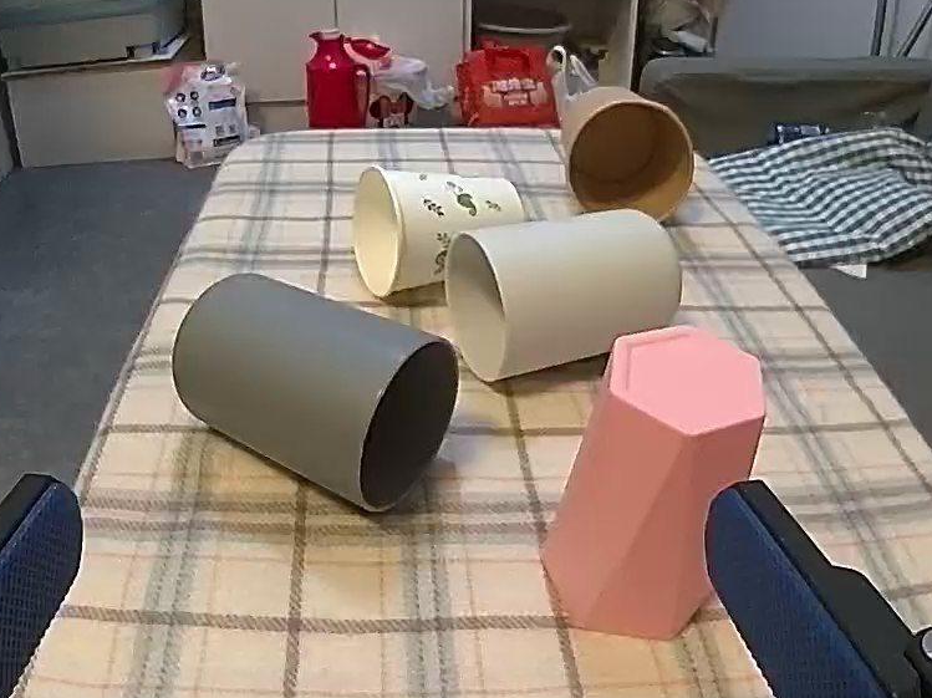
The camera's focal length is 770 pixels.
Query: Say which is more distant from the camera: the grey cup @ [346, 395] or the pink hexagonal cup @ [678, 417]. Answer in a sentence.
Result: Of the grey cup @ [346, 395] and the pink hexagonal cup @ [678, 417], the more remote from the camera is the grey cup.
Query: Before I do anything, I need to know how wide the grey cup @ [346, 395] is. Answer in a sentence.
Result: The span of the grey cup @ [346, 395] from edge to edge is 0.065 metres.
Query: Okay, and how long is the grey cup @ [346, 395]? Answer in a sentence.
Result: In the real world, the longest dimension of the grey cup @ [346, 395] is about 0.118 metres.
Query: What's the spatial distance between the pink hexagonal cup @ [678, 417] and the grey cup @ [346, 395]? Answer in a sentence.
Result: The segment joining the pink hexagonal cup @ [678, 417] and the grey cup @ [346, 395] has a length of 0.115 metres.
